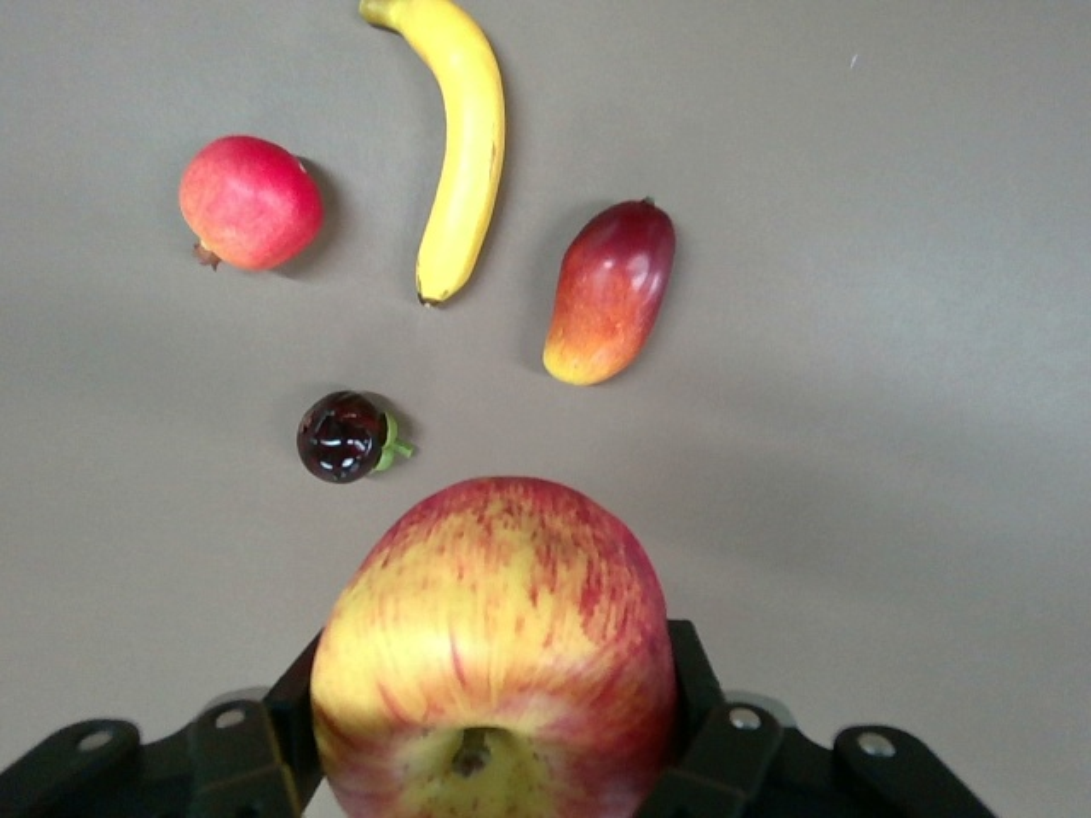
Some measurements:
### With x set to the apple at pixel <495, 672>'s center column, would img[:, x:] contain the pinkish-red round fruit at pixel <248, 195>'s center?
no

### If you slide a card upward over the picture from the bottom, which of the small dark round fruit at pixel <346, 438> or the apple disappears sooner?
the apple

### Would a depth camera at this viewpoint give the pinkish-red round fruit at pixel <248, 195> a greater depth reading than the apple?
yes

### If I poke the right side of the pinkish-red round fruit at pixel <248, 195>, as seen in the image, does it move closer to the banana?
no

